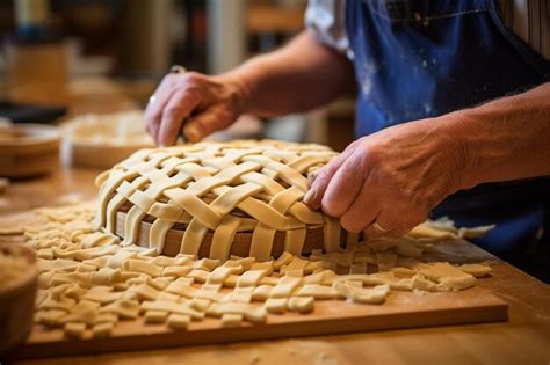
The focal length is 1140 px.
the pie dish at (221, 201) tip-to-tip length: 26 centimeters
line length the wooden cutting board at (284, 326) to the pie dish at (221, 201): 17 centimeters
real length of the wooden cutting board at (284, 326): 44 centimeters
